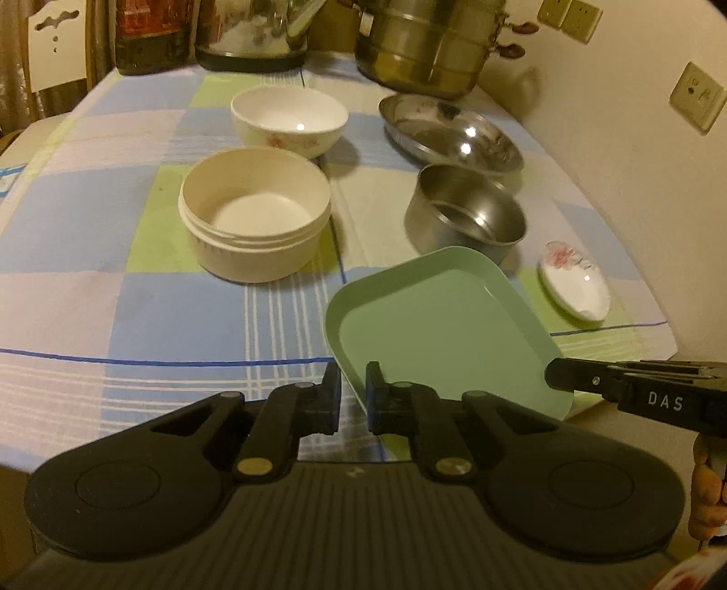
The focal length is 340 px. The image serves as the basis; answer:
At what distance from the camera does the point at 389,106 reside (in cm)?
42.5

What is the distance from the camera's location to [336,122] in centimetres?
33.4

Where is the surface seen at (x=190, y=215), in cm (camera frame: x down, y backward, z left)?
(-4.9, -20.6, 11.1)

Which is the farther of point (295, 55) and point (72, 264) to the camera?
point (295, 55)

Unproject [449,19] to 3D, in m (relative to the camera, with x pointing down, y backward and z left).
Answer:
(-0.448, -0.418, -0.157)

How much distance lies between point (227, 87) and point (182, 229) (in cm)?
33.4

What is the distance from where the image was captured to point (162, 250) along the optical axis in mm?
243

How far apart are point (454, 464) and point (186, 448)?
0.057 m

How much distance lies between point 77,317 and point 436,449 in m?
0.255

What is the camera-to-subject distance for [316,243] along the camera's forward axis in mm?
259

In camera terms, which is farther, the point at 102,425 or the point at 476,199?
the point at 476,199

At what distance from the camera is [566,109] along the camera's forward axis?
19.82 inches

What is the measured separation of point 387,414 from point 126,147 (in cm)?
41.0

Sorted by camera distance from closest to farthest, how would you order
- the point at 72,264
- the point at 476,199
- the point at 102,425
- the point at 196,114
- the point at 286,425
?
the point at 286,425
the point at 102,425
the point at 72,264
the point at 476,199
the point at 196,114

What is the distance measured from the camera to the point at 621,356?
0.919 ft

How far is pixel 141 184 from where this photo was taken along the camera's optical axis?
28.2cm

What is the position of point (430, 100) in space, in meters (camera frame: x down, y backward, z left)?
(-0.295, -0.465, -0.118)

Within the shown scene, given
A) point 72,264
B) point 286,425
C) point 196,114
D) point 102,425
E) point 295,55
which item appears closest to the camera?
point 286,425

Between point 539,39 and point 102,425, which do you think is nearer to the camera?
point 102,425

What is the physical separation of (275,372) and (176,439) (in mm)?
148

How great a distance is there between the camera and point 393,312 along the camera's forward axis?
0.221 metres

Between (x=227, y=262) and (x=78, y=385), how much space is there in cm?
14.0

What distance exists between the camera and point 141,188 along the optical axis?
27.8cm
